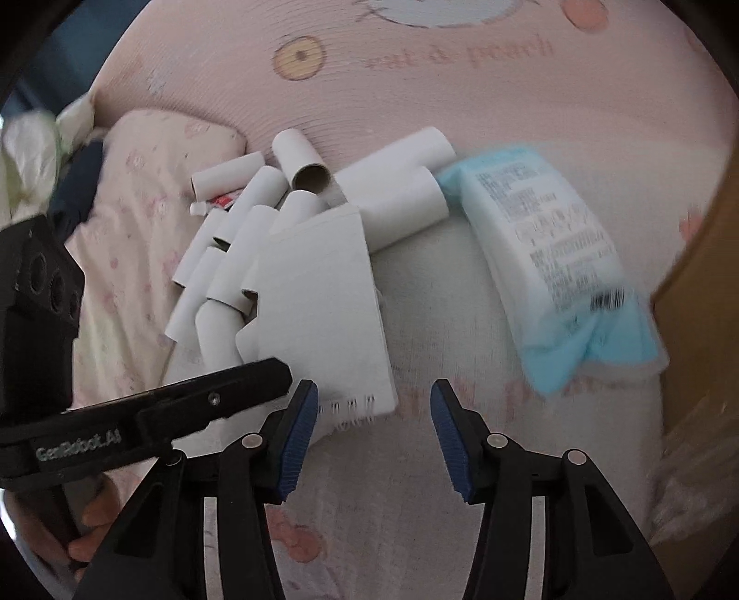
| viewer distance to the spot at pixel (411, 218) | 18.9 cm |
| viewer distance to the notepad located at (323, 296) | 15.4 cm |
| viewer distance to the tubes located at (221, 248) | 25.5 cm |
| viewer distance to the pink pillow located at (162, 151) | 26.6 cm |
